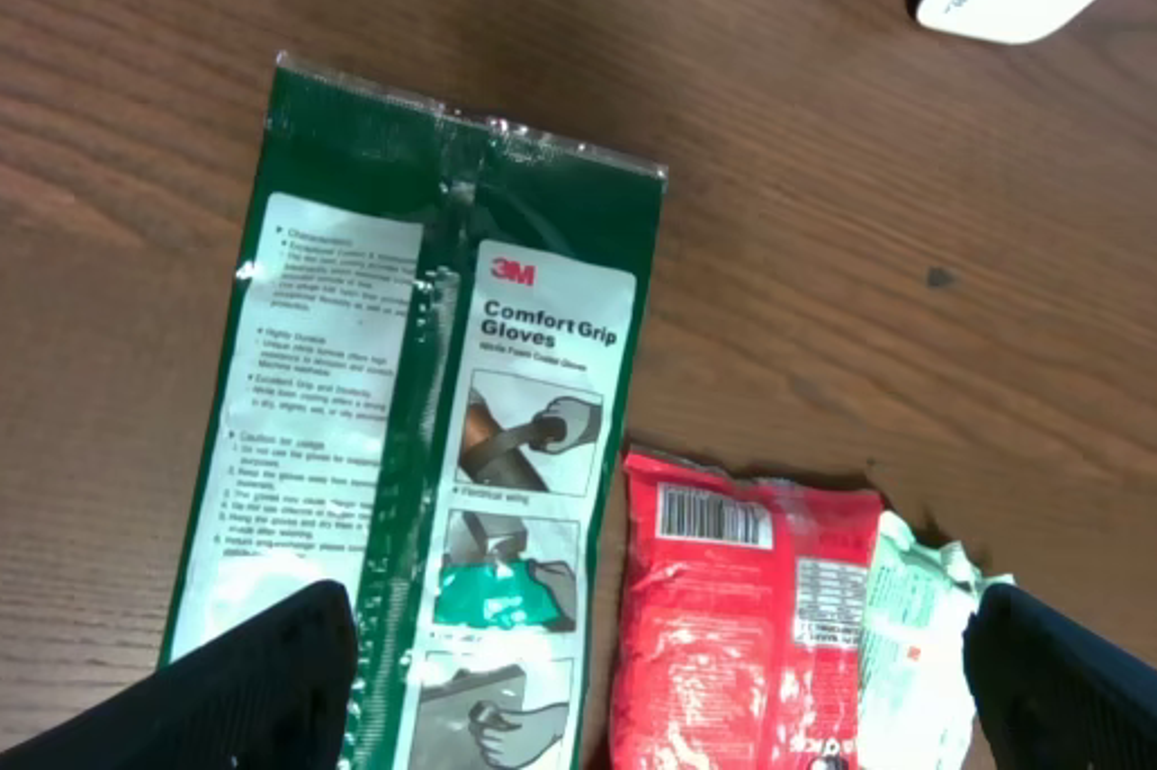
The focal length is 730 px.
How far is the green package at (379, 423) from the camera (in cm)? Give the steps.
Actual size ≈ 13.1 cm
Endpoints: (216, 392), (610, 467)
Apparent size = √((610 - 216)² + (467 - 392)²) = 401 px
Distance from the camera = focal length × actual size / apparent size = 730 × 13.1 / 401 = 23.8 cm
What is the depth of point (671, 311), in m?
0.298
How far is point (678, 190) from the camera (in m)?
0.305
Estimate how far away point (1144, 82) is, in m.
0.426
